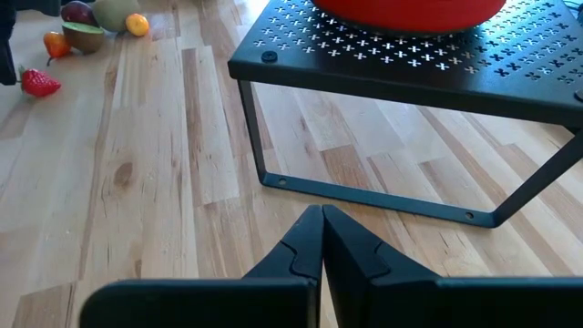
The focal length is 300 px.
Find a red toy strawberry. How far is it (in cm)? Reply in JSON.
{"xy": [39, 86], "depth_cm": 36.4}
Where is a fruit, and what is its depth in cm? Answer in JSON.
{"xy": [84, 35], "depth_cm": 40.9}
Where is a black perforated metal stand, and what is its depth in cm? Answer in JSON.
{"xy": [567, 156], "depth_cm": 18.1}
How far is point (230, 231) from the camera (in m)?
0.254
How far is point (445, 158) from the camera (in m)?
0.301
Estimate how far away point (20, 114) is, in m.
0.352
